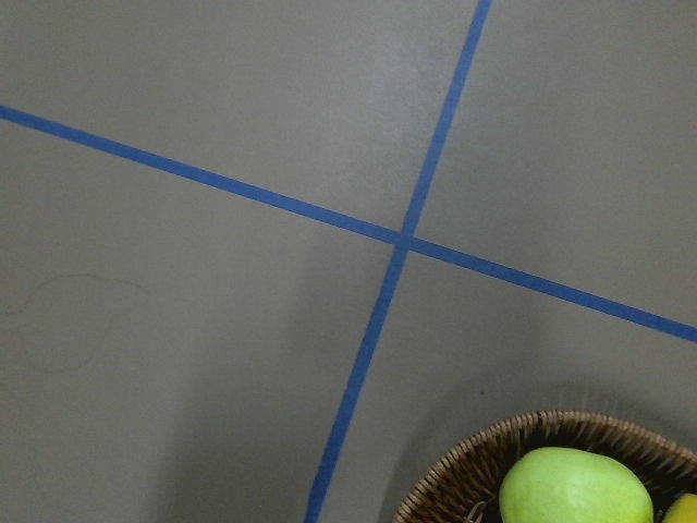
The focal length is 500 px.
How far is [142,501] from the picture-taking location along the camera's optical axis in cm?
31.5

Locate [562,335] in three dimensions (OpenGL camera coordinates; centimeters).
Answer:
(14.7, -5.2, -34.5)

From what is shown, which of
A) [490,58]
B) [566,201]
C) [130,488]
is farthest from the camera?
[490,58]

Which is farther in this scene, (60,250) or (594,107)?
(594,107)

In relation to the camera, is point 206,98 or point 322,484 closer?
point 322,484

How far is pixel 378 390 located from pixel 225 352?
0.105m

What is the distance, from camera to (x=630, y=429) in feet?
0.959

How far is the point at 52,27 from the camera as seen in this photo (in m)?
0.395

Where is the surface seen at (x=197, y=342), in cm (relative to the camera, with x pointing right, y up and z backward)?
(-10.2, -5.6, -33.9)

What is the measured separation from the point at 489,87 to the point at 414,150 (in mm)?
80

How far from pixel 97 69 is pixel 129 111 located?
0.046m

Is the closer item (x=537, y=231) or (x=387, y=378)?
(x=387, y=378)

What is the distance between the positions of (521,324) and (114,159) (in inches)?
12.38

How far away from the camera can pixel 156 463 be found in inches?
12.61

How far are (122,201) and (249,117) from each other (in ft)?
0.365

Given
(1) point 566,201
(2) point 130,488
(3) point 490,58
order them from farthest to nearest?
(3) point 490,58
(1) point 566,201
(2) point 130,488

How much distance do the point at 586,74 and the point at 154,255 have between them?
35.5 centimetres

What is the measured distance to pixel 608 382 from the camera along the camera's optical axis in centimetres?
33.8

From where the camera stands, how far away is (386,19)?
402 mm

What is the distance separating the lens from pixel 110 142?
0.372 metres

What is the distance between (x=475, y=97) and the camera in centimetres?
38.6

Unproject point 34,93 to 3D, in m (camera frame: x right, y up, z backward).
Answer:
(-0.239, 0.127, -0.381)

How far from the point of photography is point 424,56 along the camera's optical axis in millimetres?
395
